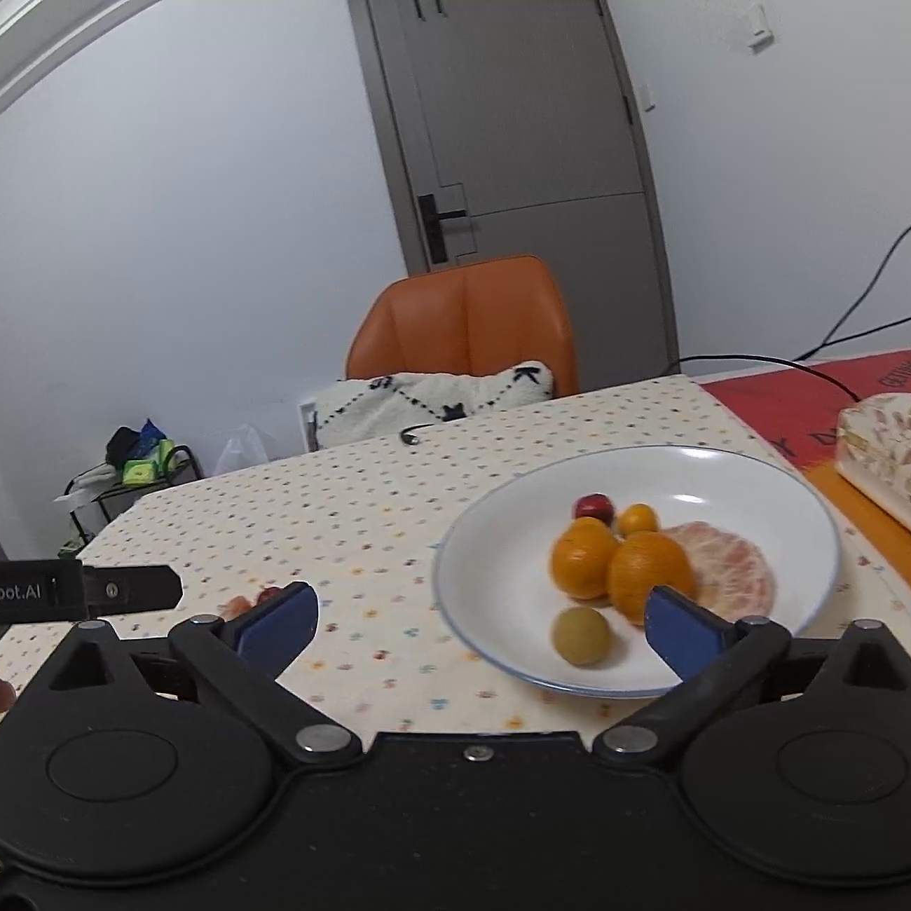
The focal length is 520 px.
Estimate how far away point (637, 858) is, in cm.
3.7
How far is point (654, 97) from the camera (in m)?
1.27
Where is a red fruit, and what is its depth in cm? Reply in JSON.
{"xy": [597, 507], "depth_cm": 30.3}
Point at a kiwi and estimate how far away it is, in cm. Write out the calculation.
Pixel: (581, 631)
Edge pixels: (551, 636), (612, 636)
Size in the image = 612 - 551 = 61 px
True size: about 2.6 cm
Distance from the camera = focal length * true size / size in the image = 520 * 2.6 / 61 = 22.2 cm
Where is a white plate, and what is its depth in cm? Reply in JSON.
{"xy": [499, 599], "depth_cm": 26.9}
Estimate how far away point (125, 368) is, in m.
1.70
